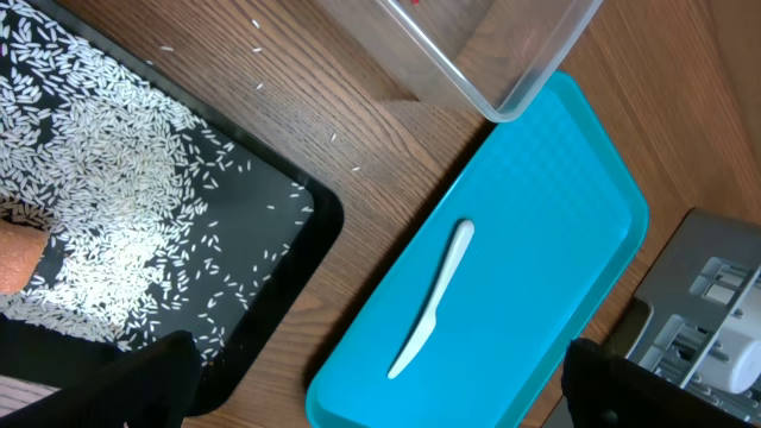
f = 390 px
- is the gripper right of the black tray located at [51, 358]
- Yes
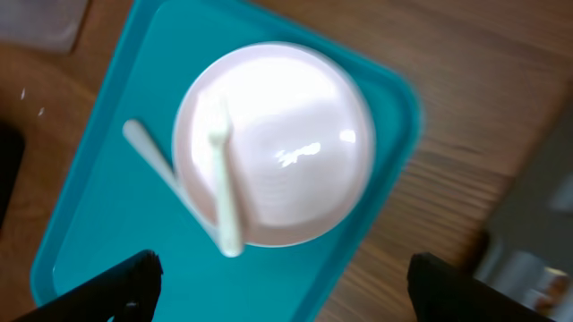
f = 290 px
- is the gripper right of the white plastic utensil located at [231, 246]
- Yes
